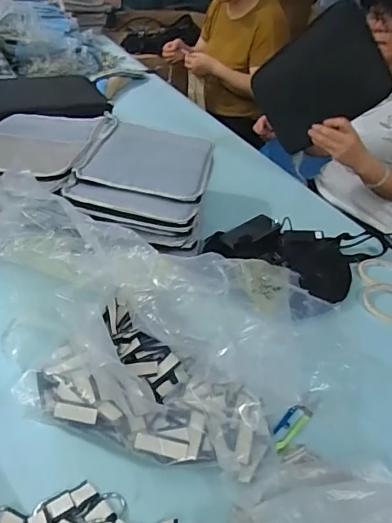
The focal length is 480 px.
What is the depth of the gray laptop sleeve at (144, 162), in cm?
89.2
